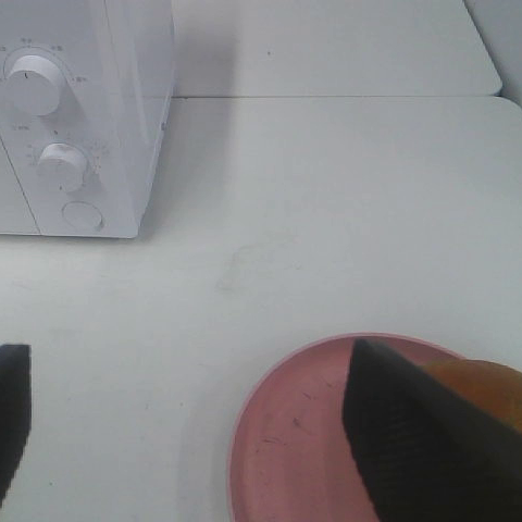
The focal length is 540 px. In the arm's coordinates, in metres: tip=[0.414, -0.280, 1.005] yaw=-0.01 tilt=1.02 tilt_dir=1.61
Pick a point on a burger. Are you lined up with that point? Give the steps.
Burger: pixel (492, 394)
Spot straight below the gripper: below the image
Offset right in the image ≈ 0.152 m
Offset up in the image ≈ 0.062 m
Image right, in the arm's axes = (cos(yaw), sin(yaw)) = (cos(-0.01), sin(-0.01)) = (1.000, -0.010)
Image up, in the arm's axes = (-sin(yaw), cos(yaw)) = (0.010, 1.000)
Move = offset right · image right + offset up · image up = 0.152 · (1.000, -0.010) + 0.062 · (0.010, 1.000) = (0.153, 0.060) m
Target = tip + move = (0.414, -0.280) + (0.153, 0.060) = (0.567, -0.220) m
Distance to move = √(0.153² + 0.060²) = 0.164 m
Lined up (within 0.02 m)? 0.164 ≥ 0.02, so no
